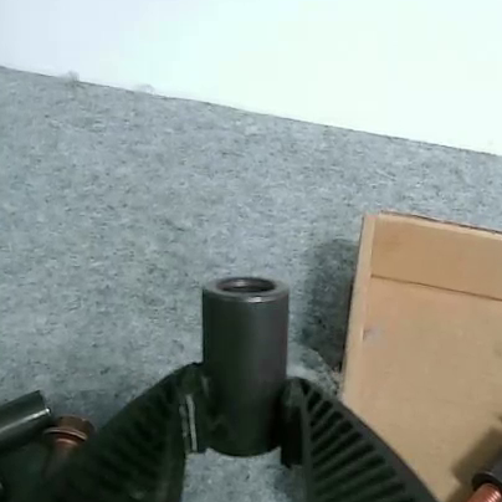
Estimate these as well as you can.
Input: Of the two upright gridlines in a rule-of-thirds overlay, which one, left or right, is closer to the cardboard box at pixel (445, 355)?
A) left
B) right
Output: B
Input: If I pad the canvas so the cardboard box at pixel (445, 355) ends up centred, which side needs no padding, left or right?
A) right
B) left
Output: B
